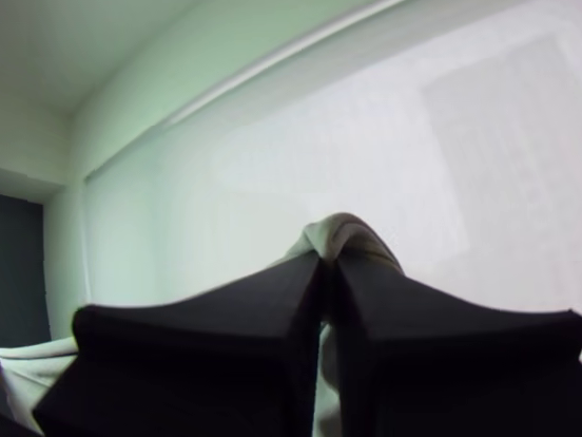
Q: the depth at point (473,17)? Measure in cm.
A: Depth: 55.2 centimetres.
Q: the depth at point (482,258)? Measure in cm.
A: Depth: 54.3 centimetres.
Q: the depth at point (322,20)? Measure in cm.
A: Depth: 72.3 centimetres.
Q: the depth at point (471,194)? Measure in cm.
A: Depth: 55.6 centimetres.
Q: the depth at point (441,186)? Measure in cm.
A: Depth: 58.5 centimetres.
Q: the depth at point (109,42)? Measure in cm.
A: Depth: 112.0 centimetres.
